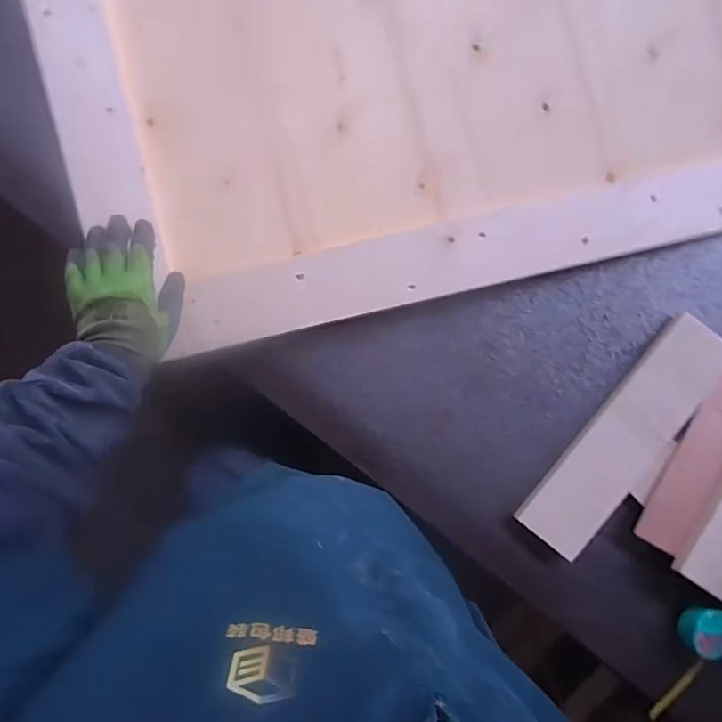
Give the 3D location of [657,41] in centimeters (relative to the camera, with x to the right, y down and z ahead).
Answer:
(40.1, -43.2, 74.6)

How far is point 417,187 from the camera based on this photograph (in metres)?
0.687

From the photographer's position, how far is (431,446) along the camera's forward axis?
0.703 metres

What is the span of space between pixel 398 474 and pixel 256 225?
37.7 centimetres

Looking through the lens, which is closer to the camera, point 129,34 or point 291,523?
point 291,523

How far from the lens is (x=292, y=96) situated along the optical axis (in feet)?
2.258

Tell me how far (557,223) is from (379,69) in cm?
30.6

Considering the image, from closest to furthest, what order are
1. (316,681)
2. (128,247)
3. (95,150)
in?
(316,681) < (128,247) < (95,150)

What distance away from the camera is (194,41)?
2.218 feet

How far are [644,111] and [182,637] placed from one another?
84.5 centimetres

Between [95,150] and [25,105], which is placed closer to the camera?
[95,150]

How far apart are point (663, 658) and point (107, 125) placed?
106.3 cm

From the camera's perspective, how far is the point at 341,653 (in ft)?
0.796

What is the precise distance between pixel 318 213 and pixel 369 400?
0.252 metres

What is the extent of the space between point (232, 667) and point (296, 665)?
0.094 feet

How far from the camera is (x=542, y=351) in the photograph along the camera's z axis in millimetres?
715

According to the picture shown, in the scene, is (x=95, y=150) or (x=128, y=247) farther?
(x=95, y=150)

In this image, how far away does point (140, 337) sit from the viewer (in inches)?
21.19

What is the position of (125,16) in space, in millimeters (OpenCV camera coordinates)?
(-296, -430, 665)

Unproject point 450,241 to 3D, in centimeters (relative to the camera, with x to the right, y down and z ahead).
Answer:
(11.4, -15.1, 67.7)

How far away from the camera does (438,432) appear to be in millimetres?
705

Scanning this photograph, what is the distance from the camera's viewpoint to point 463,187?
69.2 centimetres

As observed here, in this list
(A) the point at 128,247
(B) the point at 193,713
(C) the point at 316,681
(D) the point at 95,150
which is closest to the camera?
(B) the point at 193,713
